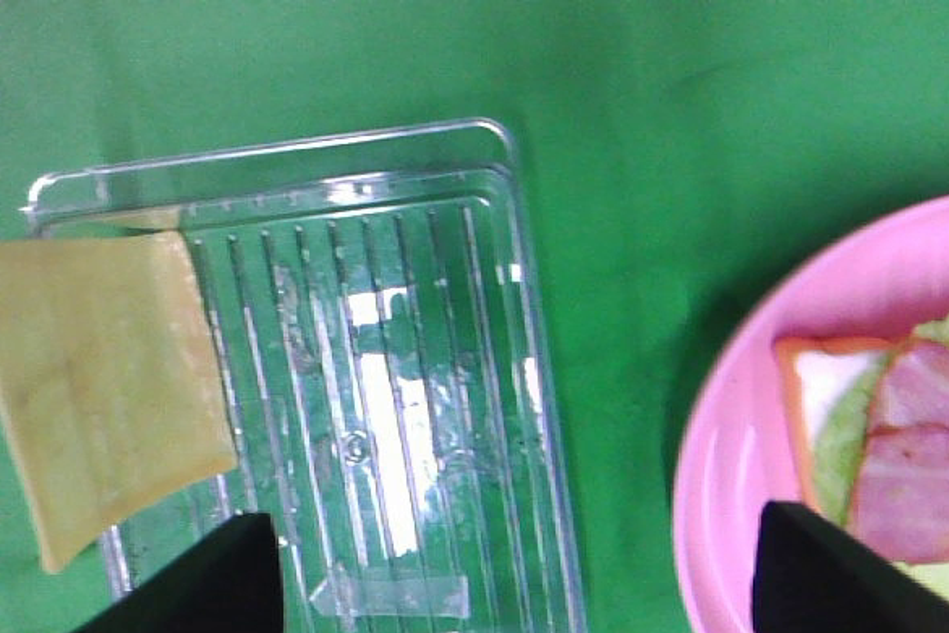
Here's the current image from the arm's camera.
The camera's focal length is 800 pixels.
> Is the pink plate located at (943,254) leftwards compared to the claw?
Nope.
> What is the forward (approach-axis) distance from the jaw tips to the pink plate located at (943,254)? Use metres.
0.156m forward.
